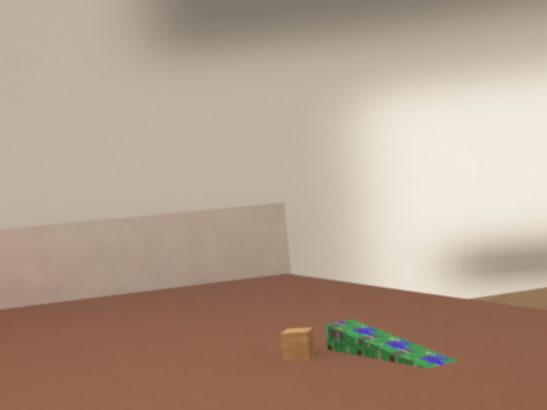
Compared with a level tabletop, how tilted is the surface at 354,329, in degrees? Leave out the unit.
10
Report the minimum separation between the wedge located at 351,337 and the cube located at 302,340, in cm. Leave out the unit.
2.2
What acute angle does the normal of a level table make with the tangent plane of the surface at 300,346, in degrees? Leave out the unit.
0
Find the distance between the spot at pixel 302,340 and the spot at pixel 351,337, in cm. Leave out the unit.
6.0
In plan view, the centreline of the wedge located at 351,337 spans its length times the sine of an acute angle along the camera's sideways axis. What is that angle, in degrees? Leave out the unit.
31
